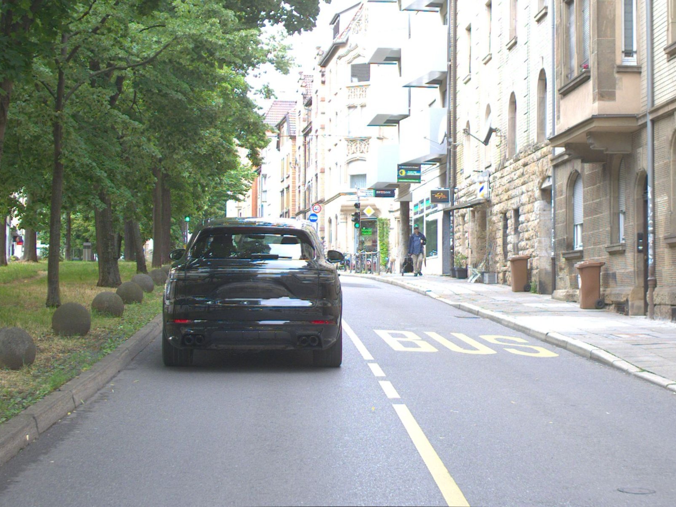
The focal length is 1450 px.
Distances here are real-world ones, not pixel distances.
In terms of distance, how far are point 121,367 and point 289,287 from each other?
1873mm

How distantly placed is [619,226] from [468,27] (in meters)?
23.4

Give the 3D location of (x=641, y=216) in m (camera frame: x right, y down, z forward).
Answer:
(5.61, -0.69, 26.71)

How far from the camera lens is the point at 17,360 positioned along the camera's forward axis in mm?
13863

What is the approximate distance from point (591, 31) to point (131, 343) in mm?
13643

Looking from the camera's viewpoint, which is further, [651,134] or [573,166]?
[573,166]

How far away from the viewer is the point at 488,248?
47244mm

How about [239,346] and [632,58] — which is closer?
[239,346]

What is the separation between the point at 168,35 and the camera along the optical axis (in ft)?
78.6

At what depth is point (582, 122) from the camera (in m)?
28.1

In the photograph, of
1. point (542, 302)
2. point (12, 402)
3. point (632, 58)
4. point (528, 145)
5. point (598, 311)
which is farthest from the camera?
point (528, 145)

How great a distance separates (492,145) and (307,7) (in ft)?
48.4

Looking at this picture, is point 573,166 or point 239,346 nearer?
point 239,346

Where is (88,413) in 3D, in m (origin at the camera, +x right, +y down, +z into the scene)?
(-2.06, 1.32, 11.98)

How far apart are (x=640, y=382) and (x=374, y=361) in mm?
3138

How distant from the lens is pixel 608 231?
29277 millimetres

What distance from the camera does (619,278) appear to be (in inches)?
1120

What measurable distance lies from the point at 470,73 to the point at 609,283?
76.5 feet

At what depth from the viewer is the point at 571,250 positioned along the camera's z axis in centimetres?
3276

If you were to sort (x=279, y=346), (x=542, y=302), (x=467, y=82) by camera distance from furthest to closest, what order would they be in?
1. (x=467, y=82)
2. (x=542, y=302)
3. (x=279, y=346)

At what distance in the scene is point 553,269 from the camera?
35.9 meters

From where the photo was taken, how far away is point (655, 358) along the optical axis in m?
17.8

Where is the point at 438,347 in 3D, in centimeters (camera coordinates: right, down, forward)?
(136, 125, 1953)
